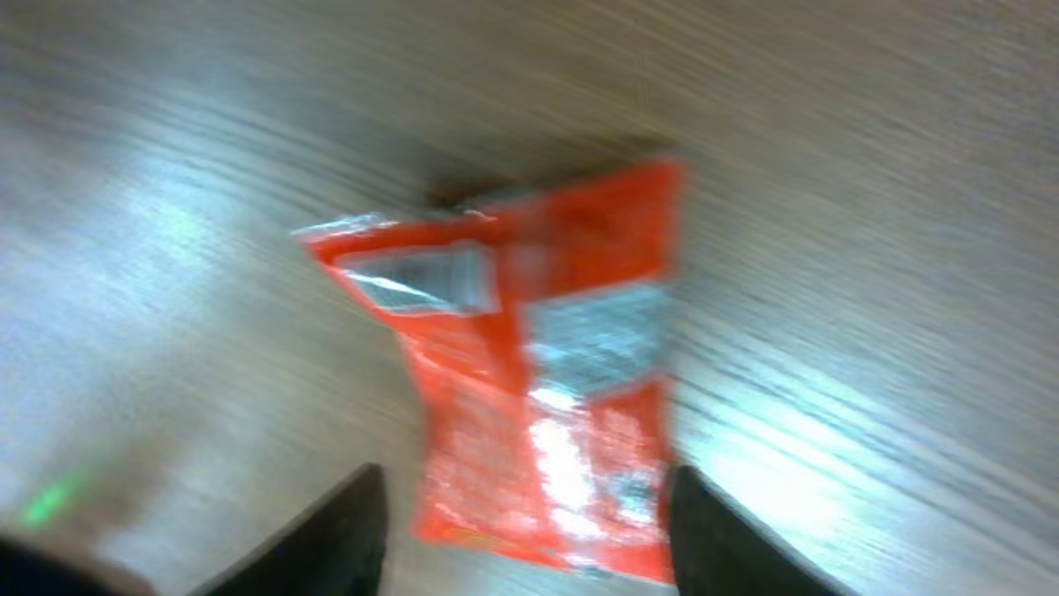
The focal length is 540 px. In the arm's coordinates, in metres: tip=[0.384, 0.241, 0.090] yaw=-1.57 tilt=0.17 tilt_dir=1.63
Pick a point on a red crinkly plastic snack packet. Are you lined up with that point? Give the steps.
Red crinkly plastic snack packet: at (517, 288)
Going straight down, the gripper lands at: (566, 311)
Error right in the image: about -0.015 m
Error up in the image: about 0.006 m
Image right, in the arm's axes = (cos(yaw), sin(yaw)) = (cos(-1.57), sin(-1.57)) = (0.001, -1.000)
Image up, in the arm's axes = (-sin(yaw), cos(yaw)) = (1.000, 0.001)
Move = error right * image right + error up * image up = -0.015 * (0.001, -1.000) + 0.006 * (1.000, 0.001) = (0.006, 0.015) m
Target = tip + move = (0.384, 0.241) + (0.006, 0.015) = (0.390, 0.256) m
Length of the move = sqrt(0.006^2 + 0.015^2) = 0.016 m
Lined up (within 0.02 m)? 0.016 < 0.02, so yes
